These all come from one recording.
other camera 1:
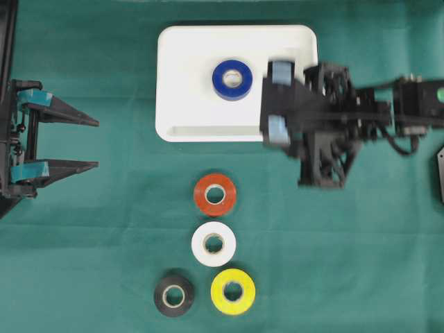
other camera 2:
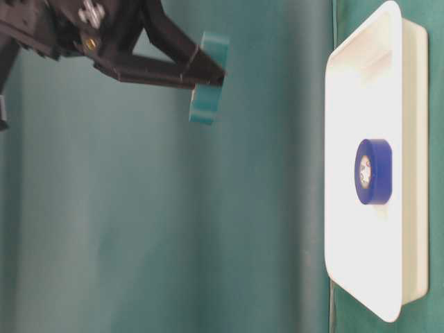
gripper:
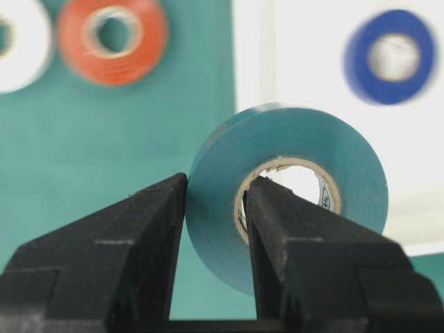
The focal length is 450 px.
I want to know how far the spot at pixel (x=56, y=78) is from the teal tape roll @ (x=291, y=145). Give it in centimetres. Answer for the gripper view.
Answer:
25.6
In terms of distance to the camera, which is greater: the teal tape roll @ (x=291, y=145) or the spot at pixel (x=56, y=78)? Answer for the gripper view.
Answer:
spot at pixel (x=56, y=78)
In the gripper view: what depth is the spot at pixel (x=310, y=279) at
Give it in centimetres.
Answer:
7.9
